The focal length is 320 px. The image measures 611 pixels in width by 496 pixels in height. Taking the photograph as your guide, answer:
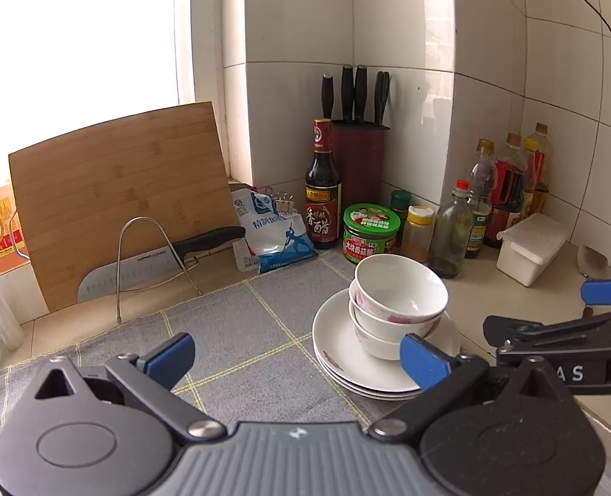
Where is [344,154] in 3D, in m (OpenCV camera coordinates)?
(0.071, -0.170, 0.555)

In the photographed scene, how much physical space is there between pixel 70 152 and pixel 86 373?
0.423 meters

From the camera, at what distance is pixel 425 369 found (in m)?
0.111

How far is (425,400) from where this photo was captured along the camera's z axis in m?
0.066

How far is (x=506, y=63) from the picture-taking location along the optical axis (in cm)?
51.2

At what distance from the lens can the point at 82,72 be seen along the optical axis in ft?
1.438

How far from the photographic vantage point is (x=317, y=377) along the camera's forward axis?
348 mm

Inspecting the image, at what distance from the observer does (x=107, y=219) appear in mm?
397

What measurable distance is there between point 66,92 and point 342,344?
2.226 feet

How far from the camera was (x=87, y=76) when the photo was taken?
448 mm

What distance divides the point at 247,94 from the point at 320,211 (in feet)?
0.816

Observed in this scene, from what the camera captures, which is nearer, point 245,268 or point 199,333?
point 199,333

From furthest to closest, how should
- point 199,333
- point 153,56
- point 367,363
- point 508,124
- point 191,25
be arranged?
1. point 508,124
2. point 153,56
3. point 191,25
4. point 199,333
5. point 367,363

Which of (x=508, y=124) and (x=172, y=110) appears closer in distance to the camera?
(x=172, y=110)

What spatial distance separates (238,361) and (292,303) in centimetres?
13.1

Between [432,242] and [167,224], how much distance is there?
43.9cm

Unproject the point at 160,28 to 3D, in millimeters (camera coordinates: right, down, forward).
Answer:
(-297, -464, 490)

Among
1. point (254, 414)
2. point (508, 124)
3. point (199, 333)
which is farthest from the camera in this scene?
point (508, 124)

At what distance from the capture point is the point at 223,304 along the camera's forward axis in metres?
0.461

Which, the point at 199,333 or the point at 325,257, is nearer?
the point at 199,333

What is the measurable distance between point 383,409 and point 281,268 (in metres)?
0.304

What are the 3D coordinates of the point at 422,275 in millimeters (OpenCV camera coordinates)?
(139, 32, 358)

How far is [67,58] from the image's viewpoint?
0.402 m
